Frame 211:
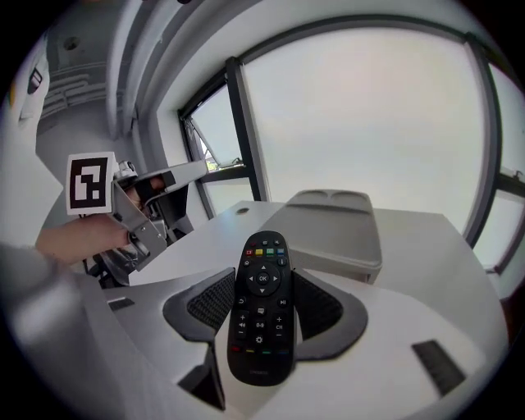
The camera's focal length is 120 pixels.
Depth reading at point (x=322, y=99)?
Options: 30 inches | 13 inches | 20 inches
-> 20 inches
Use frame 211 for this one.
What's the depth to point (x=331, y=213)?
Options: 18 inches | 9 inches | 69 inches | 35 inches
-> 9 inches
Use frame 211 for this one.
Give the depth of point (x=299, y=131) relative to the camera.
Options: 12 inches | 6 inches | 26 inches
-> 26 inches
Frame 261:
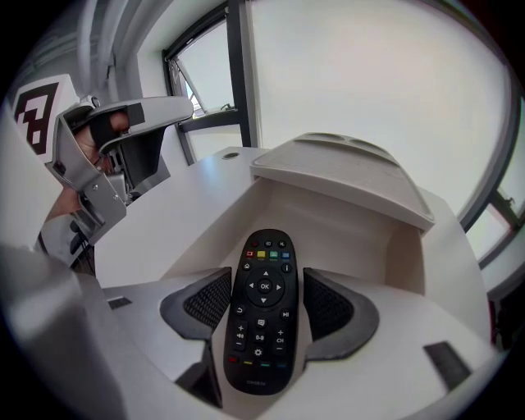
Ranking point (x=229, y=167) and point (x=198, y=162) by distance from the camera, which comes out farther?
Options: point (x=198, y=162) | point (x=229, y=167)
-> point (x=198, y=162)
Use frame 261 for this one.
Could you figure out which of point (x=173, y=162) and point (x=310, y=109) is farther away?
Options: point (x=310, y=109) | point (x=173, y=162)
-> point (x=173, y=162)
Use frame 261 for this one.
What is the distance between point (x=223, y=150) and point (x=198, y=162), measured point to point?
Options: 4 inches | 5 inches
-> 5 inches
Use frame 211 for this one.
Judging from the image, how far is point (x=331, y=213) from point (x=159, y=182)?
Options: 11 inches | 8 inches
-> 11 inches
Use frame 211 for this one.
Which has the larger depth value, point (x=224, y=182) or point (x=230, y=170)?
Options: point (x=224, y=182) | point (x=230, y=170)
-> point (x=224, y=182)
